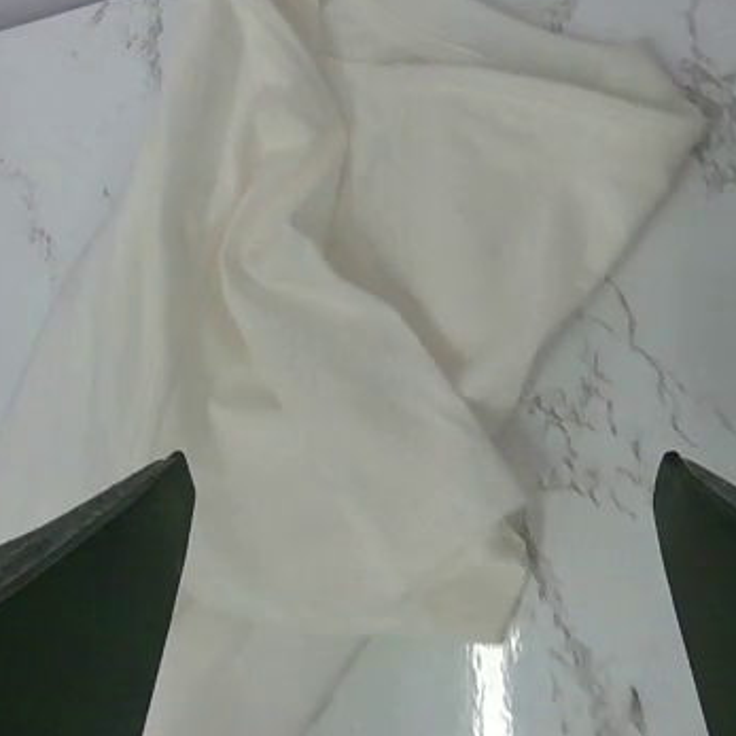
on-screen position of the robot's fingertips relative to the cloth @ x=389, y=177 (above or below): below
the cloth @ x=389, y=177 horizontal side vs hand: left
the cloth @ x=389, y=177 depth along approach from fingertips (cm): 20.0
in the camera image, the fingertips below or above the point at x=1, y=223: below
